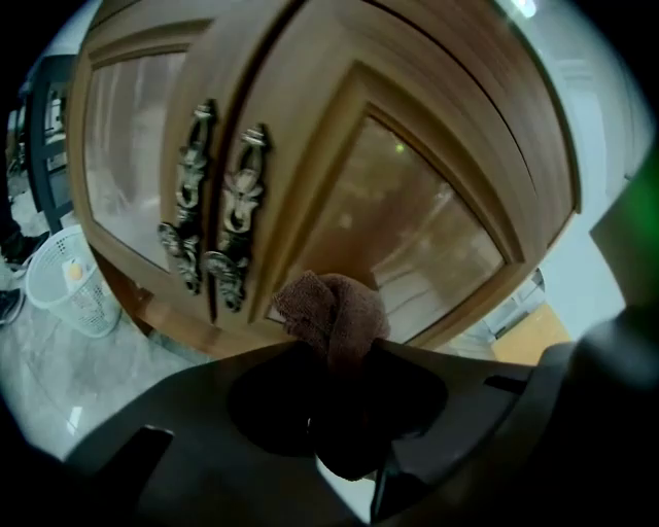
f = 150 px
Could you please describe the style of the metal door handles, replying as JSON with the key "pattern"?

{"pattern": "ornate, with raised scroll-like decoration"}

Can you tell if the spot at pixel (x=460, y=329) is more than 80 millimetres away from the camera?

yep

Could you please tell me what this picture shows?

A dark gripper holds a bunched brown cloth up to the door of a wooden cabinet, with a white basket on the floor to the left.

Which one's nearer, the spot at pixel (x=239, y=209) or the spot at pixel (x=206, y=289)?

the spot at pixel (x=239, y=209)

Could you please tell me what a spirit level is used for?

Checking whether a surface is level

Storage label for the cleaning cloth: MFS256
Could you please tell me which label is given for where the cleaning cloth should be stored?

The storage label for the cleaning cloth is MFS256.

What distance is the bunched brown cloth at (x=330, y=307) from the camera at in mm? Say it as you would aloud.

eighty-two millimetres

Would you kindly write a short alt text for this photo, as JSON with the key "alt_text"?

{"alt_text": "A gripper holding a brown cloth against a wooden cabinet with paneled doors and ornate metal handles"}

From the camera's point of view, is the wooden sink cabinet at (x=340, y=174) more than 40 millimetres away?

yep

